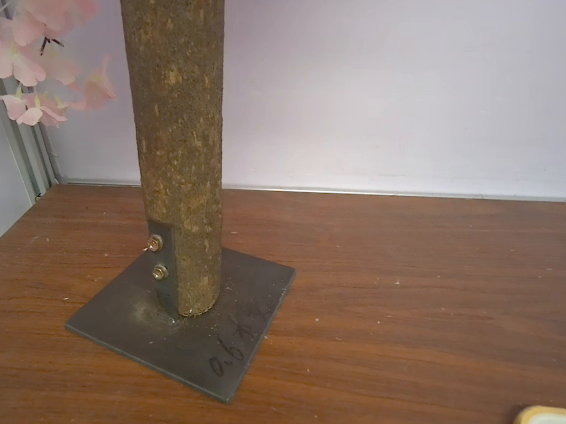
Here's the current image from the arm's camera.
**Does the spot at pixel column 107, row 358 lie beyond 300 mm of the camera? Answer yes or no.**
No.

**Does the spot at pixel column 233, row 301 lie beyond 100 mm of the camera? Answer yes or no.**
Yes.

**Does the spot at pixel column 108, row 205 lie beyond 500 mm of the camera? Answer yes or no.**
No.

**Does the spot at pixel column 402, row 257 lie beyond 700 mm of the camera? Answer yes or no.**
No.

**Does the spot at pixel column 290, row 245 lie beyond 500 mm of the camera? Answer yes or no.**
No.

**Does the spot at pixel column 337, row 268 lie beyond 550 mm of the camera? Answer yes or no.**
No.

